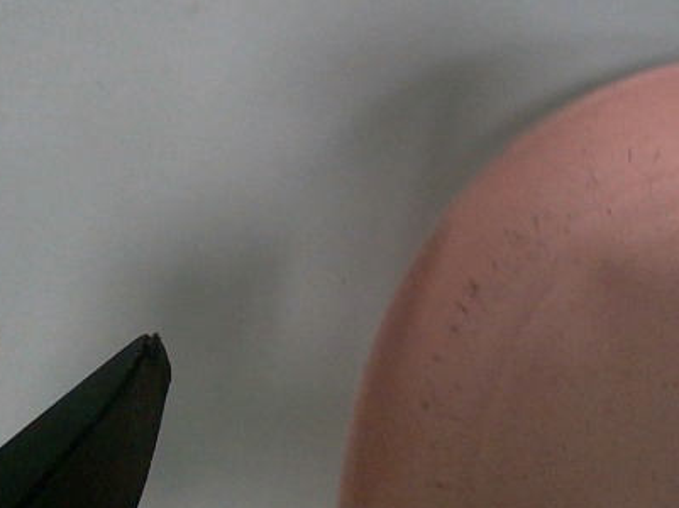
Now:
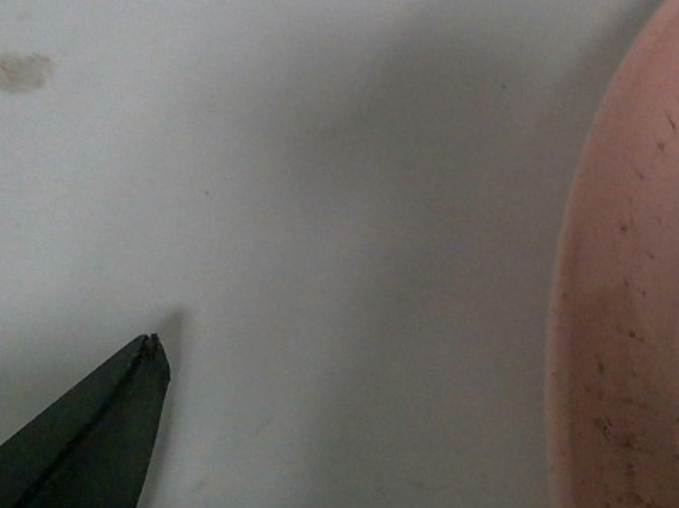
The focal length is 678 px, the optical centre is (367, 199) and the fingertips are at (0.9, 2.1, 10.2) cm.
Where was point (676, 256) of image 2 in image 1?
[475, 413]
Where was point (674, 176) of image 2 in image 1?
[468, 352]
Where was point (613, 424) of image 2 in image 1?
out of view
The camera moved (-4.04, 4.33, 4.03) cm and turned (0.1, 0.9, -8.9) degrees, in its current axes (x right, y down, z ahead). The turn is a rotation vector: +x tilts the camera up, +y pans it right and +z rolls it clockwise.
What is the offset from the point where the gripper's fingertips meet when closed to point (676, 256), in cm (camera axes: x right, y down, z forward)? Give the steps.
Match in image 1: (475, 413)
Lens distortion: small
With the camera's turn undone = (475, 413) rotated by (-0.1, -0.9, 8.9) degrees = (430, 427)
Disparity in x = 430 - 676 = -246 px
Pixels from centre = 430 - 367 = 63 px
Depth = (focal length · move right - pixels from centre · move ahead) / disparity = (678 · (-4.04) - 63 · 4.03) / (-246) = (-2739.12 - 253.89) / (-246) = -2993.01 / (-246) = 12.2 cm
Right of the camera = (x - centre x) · depth / focal length = (676 - 367) · 12.2 / 678 = 5.6 cm
Down from the camera = (y - centre y) · depth / focal length = (256 - 199) · 12.2 / 678 = 1.0 cm
From the fingertips = (right, down, depth) - fingertips = (5.6, 1.0, 12.2) - (0.9, 2.1, 10.2) = (4.7, -1.1, 2.0) cm
Between the fingers? no
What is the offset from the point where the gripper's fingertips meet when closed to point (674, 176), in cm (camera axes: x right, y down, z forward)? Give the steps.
Match in image 1: (468, 352)
Lens distortion: small
With the camera's turn undone = (468, 352) rotated by (-0.1, -0.9, 8.9) degrees = (432, 366)
Disparity in x = 432 - 674 = -242 px
Pixels from centre = 432 - 367 = 65 px
Depth = (focal length · move right - pixels from centre · move ahead) / disparity = (678 · (-4.04) - 65 · 4.03) / (-242) = (-2739.12 - 261.95) / (-242) = -3001.07 / (-242) = 12.4 cm
Right of the camera = (x - centre x) · depth / focal length = (674 - 367) · 12.4 / 678 = 5.6 cm
Down from the camera = (y - centre y) · depth / focal length = (176 - 199) · 12.4 / 678 = -0.4 cm
From the fingertips = (right, down, depth) - fingertips = (5.6, -0.4, 12.4) - (0.9, 2.1, 10.2) = (4.7, -2.5, 2.2) cm
Between the fingers? no
